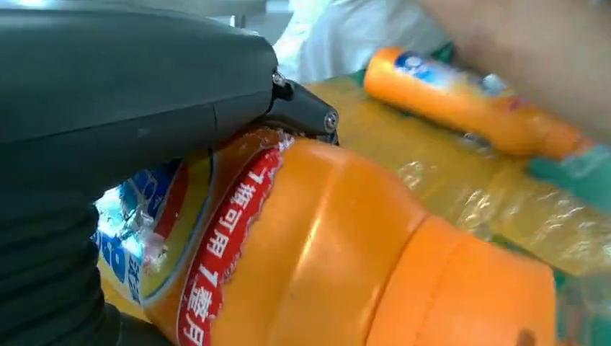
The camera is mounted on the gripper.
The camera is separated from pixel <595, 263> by 0.246 m.
